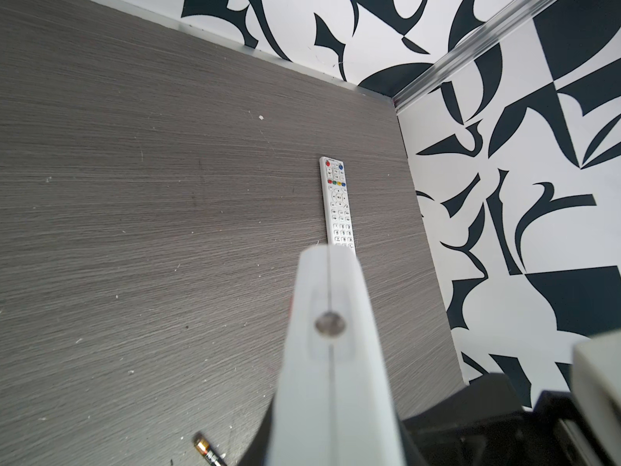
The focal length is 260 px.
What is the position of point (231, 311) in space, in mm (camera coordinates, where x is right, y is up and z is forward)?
(-98, -92, 340)

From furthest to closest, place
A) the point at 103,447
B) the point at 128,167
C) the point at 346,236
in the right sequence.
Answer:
the point at 346,236, the point at 128,167, the point at 103,447

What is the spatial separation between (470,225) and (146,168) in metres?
0.643

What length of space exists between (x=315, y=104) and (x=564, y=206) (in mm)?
506

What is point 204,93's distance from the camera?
37.8cm

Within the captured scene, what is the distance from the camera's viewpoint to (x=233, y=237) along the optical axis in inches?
14.18

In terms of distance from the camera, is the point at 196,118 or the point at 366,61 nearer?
the point at 196,118

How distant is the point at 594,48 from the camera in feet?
1.320

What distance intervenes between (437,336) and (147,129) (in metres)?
0.627

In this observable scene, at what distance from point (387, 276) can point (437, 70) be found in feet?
1.588

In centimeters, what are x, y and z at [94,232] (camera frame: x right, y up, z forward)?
(-21.9, 0.2, 28.3)

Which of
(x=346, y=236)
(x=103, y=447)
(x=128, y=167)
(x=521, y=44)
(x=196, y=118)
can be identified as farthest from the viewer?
(x=521, y=44)

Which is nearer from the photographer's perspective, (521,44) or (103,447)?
(103,447)

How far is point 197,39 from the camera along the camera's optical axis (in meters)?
0.390

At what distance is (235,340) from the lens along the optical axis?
0.336m

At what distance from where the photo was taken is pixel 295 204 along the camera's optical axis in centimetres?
42.7

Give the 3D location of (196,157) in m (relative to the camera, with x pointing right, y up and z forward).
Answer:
(-0.150, 0.094, 0.353)

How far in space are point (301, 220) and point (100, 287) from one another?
256 mm

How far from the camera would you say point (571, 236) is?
45.4 centimetres

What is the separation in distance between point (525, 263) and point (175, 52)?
2.352 ft

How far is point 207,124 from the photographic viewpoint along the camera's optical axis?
14.64 inches

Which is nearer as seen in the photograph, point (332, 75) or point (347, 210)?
point (347, 210)

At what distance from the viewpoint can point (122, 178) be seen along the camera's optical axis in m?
0.305
